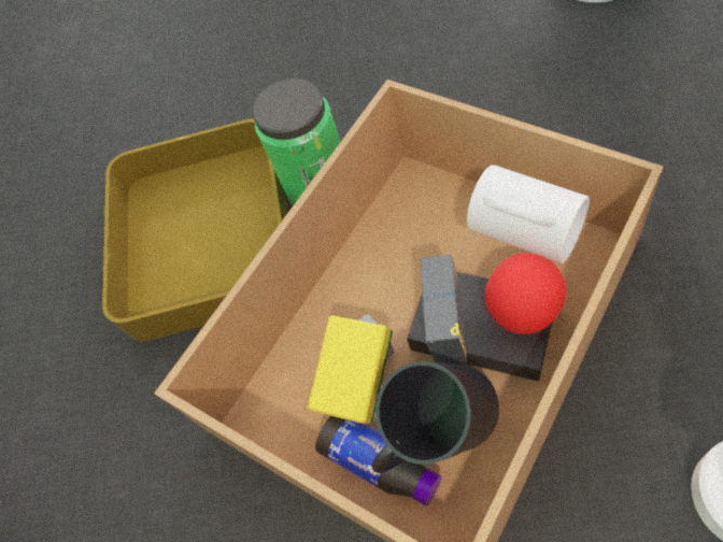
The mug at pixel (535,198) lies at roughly fifty-seven centimetres from the camera.
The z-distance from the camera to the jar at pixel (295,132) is sixty-six centimetres.
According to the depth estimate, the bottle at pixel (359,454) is fifty-eight centimetres from the camera.
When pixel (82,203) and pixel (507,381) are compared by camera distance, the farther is pixel (82,203).
